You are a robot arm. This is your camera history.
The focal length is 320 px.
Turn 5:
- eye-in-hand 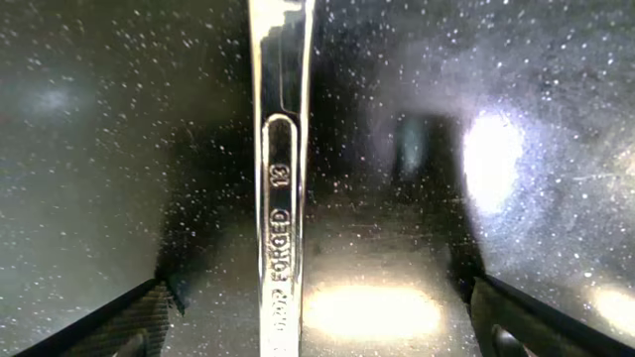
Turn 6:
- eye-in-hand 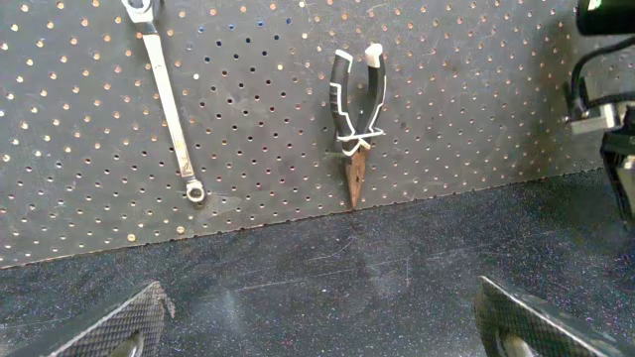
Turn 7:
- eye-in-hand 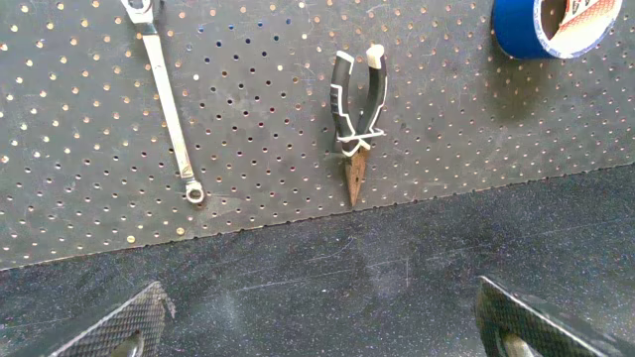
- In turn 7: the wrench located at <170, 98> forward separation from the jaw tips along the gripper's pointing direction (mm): 212
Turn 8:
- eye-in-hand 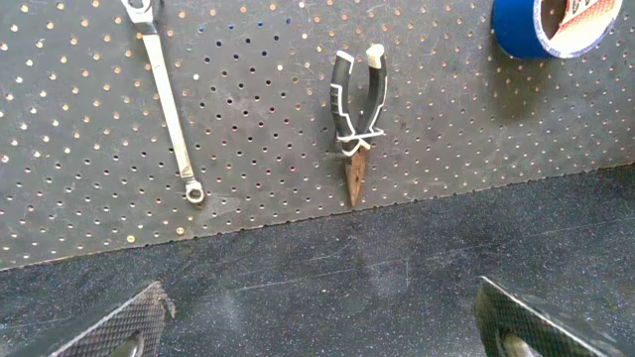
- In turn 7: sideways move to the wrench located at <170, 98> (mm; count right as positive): -141
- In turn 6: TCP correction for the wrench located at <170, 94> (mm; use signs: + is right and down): (-141, -14)
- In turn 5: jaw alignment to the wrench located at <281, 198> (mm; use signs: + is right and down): (-7, -35)
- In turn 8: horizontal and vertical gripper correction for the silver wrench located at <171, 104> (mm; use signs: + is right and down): (-141, -5)
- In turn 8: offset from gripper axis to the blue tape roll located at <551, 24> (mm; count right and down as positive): (225, -70)
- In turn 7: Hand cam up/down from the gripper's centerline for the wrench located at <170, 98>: up
